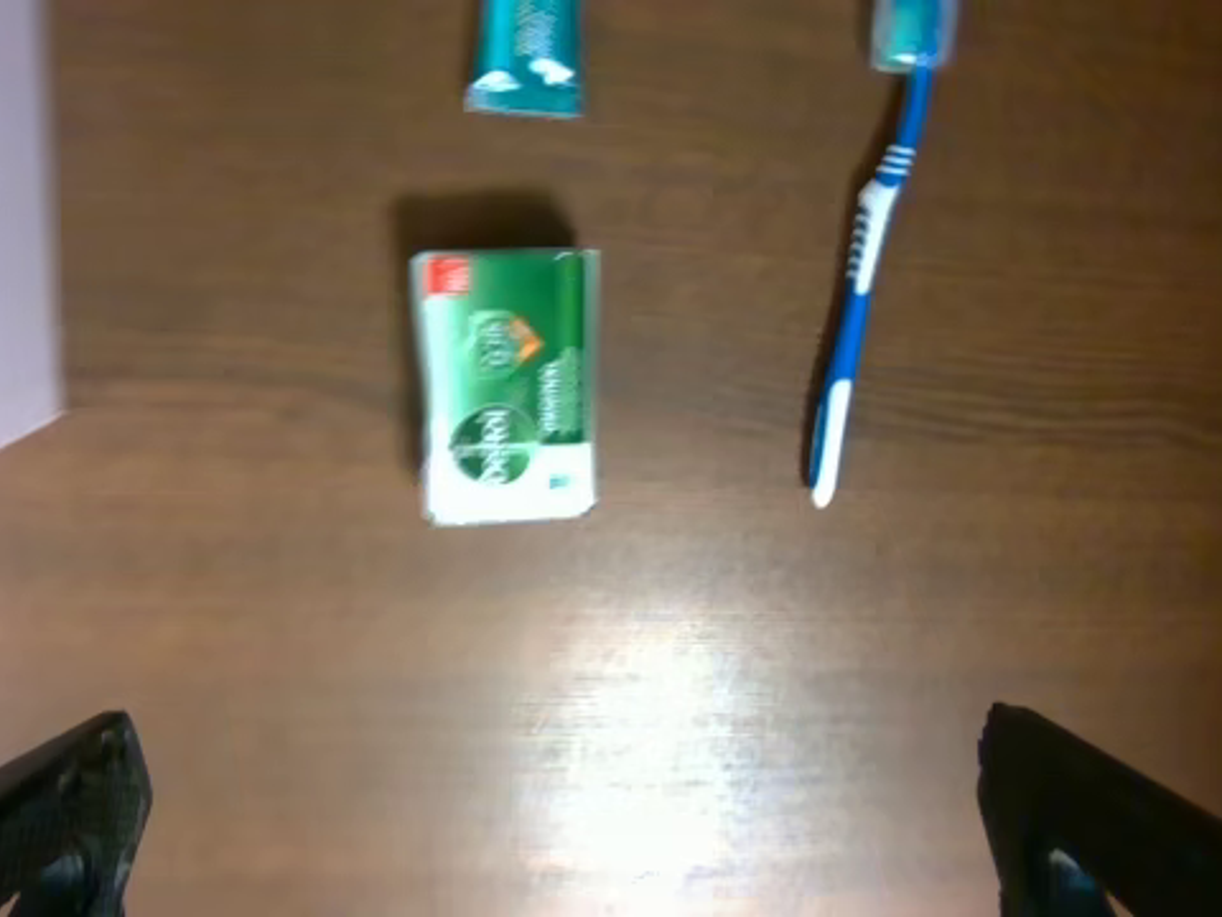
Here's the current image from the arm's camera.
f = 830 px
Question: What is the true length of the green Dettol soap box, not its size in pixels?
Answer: about 0.087 m

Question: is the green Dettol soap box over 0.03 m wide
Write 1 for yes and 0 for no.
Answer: 1

